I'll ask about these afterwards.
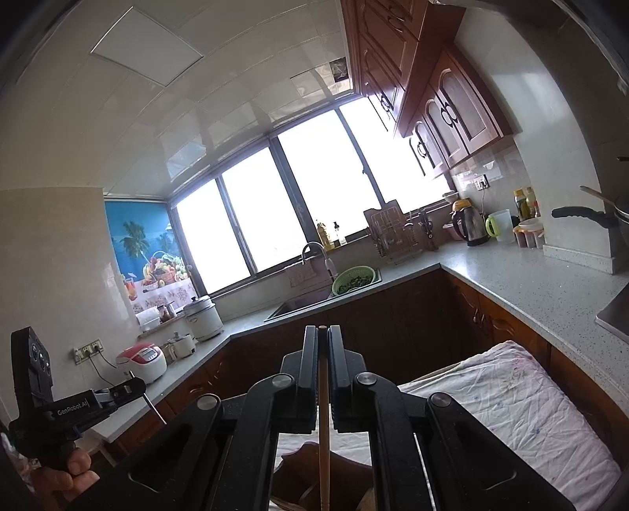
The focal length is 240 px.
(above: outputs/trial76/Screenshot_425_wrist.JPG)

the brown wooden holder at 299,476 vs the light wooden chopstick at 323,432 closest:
The light wooden chopstick
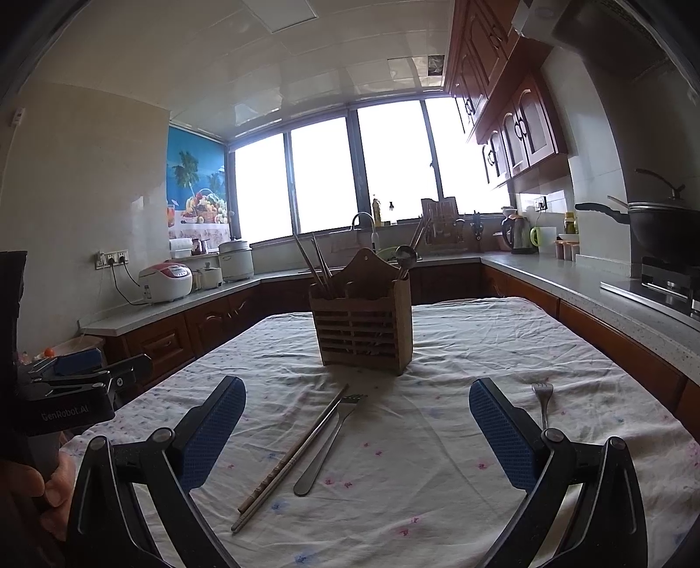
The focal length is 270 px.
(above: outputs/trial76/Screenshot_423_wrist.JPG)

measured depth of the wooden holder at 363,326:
39 centimetres
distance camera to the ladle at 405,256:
38 centimetres
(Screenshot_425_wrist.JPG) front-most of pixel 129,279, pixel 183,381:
Pixel 183,381
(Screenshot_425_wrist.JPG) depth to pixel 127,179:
146 centimetres
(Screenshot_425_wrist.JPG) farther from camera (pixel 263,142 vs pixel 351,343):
Pixel 263,142
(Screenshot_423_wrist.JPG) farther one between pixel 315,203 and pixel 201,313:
Pixel 315,203
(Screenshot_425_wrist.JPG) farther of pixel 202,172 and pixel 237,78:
Pixel 202,172
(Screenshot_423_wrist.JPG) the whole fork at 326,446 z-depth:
25 centimetres
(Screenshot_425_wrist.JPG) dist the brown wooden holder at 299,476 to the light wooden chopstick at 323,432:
26 centimetres
